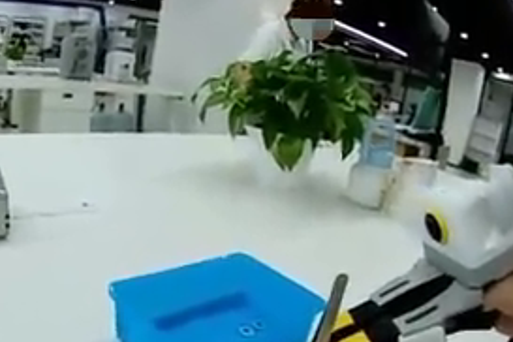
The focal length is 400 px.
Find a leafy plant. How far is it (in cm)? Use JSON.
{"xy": [305, 102], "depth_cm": 78.1}
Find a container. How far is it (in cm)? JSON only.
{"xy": [213, 324], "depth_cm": 37.4}
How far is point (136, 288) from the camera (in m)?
0.335
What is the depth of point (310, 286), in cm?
48.7
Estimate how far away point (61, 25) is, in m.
5.245
